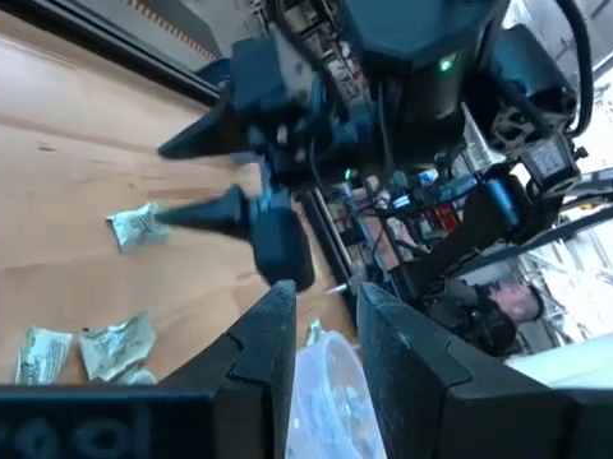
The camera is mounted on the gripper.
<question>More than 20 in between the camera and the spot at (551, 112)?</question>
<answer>no</answer>
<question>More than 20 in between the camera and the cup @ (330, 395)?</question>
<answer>no</answer>
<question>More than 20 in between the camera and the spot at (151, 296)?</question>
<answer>no</answer>
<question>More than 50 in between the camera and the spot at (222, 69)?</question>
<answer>no</answer>
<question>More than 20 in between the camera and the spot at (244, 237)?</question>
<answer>no</answer>
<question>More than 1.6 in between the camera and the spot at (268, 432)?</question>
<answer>yes</answer>
